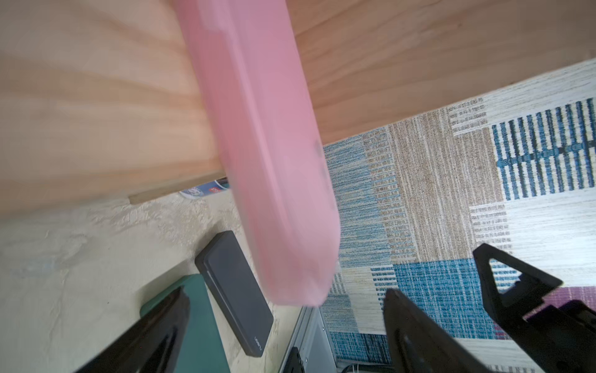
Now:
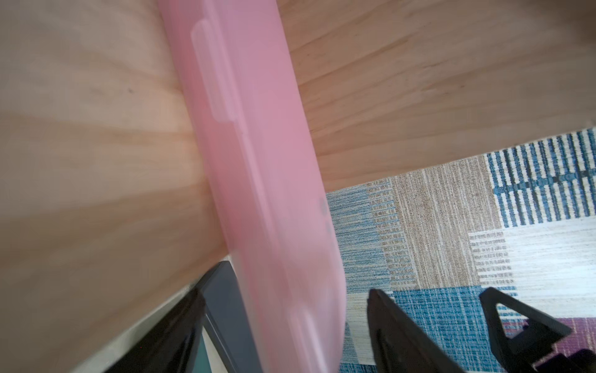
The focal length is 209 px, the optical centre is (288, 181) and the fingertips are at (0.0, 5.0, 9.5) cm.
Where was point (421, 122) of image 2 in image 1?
[417, 67]
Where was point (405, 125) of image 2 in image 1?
[401, 71]
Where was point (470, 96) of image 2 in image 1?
[468, 35]
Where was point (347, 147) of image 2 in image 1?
[343, 98]
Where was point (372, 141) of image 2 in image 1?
[368, 90]
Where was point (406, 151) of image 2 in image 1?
[401, 98]
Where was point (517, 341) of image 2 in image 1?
[509, 295]
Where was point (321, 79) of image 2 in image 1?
[317, 28]
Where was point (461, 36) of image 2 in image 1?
out of view
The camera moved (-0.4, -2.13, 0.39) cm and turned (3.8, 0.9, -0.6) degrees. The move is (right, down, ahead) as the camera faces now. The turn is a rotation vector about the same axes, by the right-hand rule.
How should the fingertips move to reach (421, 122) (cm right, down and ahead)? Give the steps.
Match in image 1: (417, 67)
Lens distortion: small, but non-square pixels can throw off triangulation
Depth by eye ≈ 12.3 cm
Right of the camera ≈ 7.9 cm
Down from the camera ≈ -3.2 cm
Offset = (right, down, depth) - fingertips = (7.9, -3.2, 12.3) - (0.0, 5.0, 9.5) = (7.9, -8.2, 2.8) cm
Between the fingers? no
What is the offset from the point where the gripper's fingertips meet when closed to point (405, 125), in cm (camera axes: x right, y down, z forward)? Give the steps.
Match in image 1: (401, 71)
Lens distortion: small
Without the rotation = (401, 71) rotated by (-3.8, -0.9, 0.6) degrees = (394, 90)
Disparity in y = 90 - 125 = -35 px
Pixels from centre = 90 - 181 = -91 px
Depth = (focal length * move down - pixels from centre * move ahead) / disparity = (209 * (-2.13) - (-91) * 0.39) / (-35) = (-445.17 - (-35.49)) / (-35) = -409.68 / (-35) = 11.7 cm
Right of the camera ≈ 6.6 cm
Down from the camera ≈ -2.9 cm
Offset = (right, down, depth) - fingertips = (6.6, -2.9, 11.7) - (0.0, 5.0, 9.5) = (6.6, -7.9, 2.2) cm
Between the fingers? no
